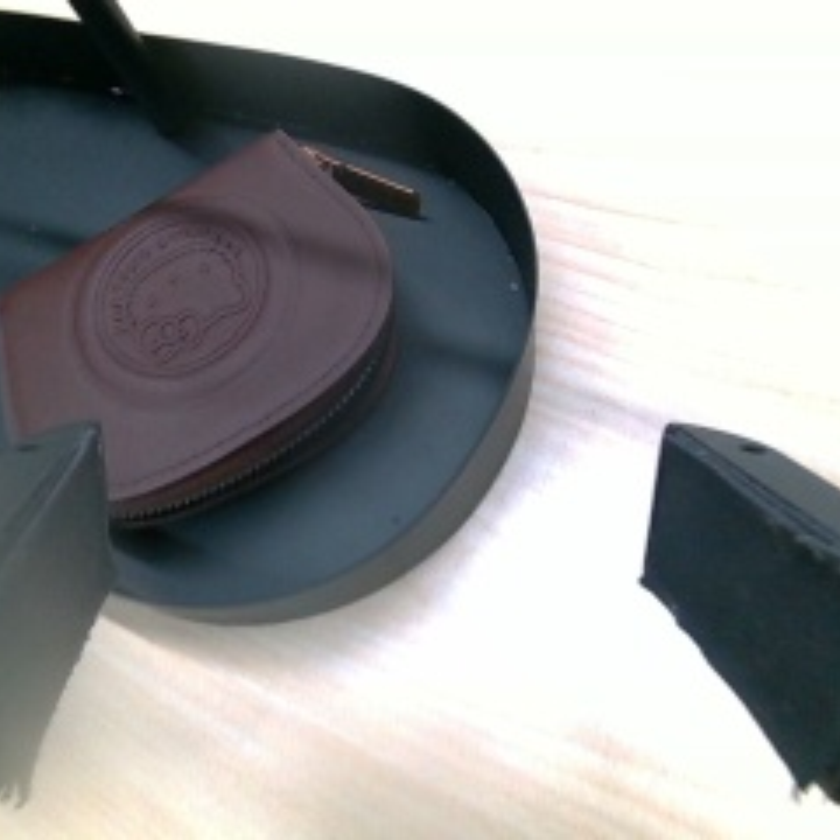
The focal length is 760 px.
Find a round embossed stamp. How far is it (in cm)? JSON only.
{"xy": [208, 344], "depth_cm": 18.9}
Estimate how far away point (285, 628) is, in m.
0.186
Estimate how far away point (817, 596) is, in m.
0.071
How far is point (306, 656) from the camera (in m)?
0.182
